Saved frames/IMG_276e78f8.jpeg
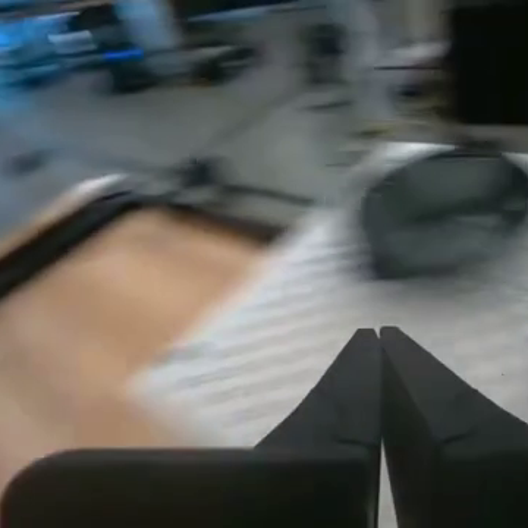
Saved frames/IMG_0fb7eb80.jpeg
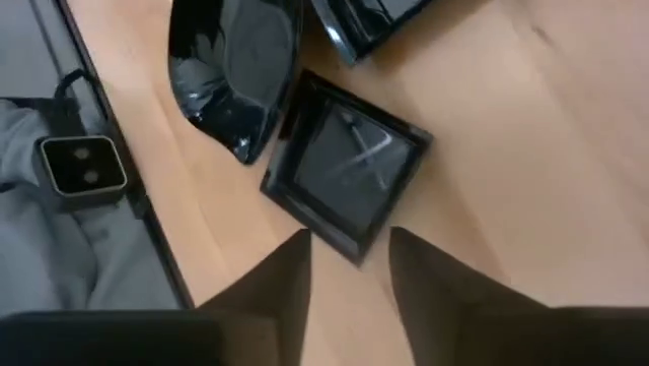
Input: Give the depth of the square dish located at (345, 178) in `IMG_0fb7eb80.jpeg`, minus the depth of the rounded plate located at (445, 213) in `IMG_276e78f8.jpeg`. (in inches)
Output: -2.6 inches.
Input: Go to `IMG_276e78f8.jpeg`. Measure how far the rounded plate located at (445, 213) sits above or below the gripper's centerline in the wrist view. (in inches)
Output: Up 0.2 inches.
